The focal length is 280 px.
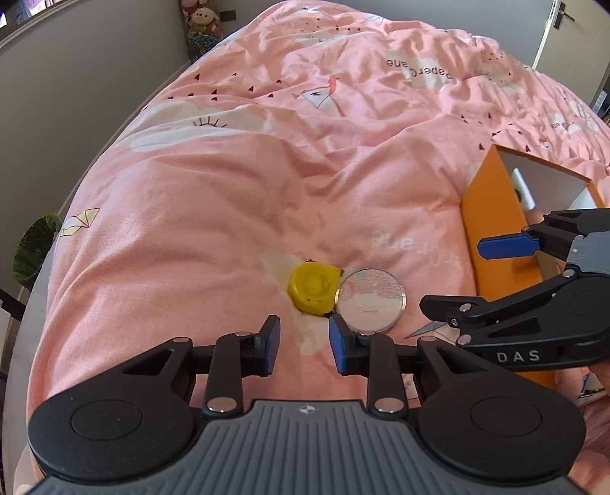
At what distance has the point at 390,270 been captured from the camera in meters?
0.30

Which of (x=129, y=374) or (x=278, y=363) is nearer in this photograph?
(x=129, y=374)

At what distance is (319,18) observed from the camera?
0.71 meters

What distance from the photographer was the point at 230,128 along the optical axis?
354mm

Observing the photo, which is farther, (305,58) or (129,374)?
(305,58)

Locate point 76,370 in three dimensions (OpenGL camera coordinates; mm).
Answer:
(-139, -71, -119)

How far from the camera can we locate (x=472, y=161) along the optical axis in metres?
0.35

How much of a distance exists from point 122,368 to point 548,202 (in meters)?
0.51

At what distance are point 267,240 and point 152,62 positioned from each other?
1808mm

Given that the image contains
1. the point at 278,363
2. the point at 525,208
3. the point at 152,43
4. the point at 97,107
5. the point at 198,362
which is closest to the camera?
the point at 198,362

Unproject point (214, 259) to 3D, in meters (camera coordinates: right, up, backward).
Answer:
(-0.068, -0.004, -0.203)

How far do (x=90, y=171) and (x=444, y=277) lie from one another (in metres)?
0.43

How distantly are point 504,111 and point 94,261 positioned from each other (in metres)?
0.80

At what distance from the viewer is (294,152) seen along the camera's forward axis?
1.133ft

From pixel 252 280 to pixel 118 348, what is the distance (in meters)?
0.12

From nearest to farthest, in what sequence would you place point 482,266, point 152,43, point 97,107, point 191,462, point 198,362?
1. point 191,462
2. point 198,362
3. point 482,266
4. point 97,107
5. point 152,43

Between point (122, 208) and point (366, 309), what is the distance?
24.4cm

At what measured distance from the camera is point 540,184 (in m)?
0.29

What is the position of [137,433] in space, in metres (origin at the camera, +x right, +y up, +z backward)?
(-0.035, -0.038, -0.043)

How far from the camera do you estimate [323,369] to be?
0.25m

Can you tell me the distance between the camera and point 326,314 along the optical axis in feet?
0.94

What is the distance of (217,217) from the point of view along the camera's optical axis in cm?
23.0
